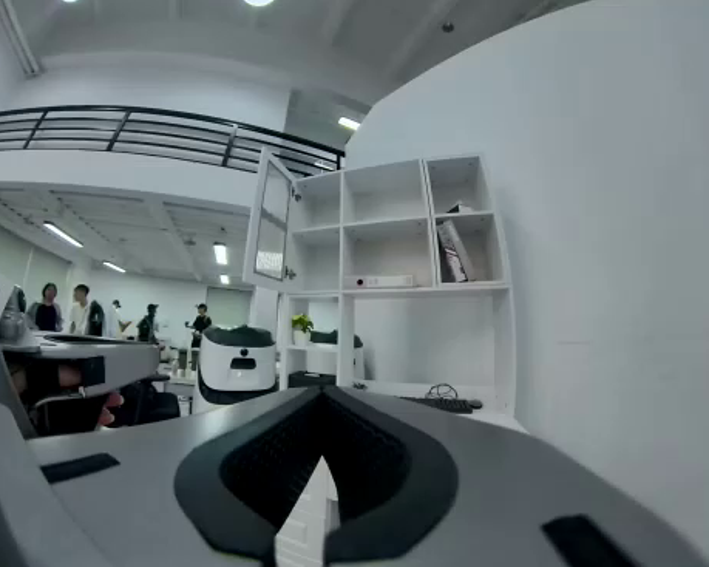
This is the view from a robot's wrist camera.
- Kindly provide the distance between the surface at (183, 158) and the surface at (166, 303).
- Approximately 4.21 m.
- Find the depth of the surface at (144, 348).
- Approximately 0.12 m.
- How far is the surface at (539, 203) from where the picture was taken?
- Approximately 0.93 m.
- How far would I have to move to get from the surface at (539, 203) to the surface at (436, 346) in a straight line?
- Approximately 0.97 m.
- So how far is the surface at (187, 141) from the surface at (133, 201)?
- Approximately 1.09 m.
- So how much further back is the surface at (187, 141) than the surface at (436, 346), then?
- Approximately 0.77 m.
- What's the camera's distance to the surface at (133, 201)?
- Approximately 2.16 m.
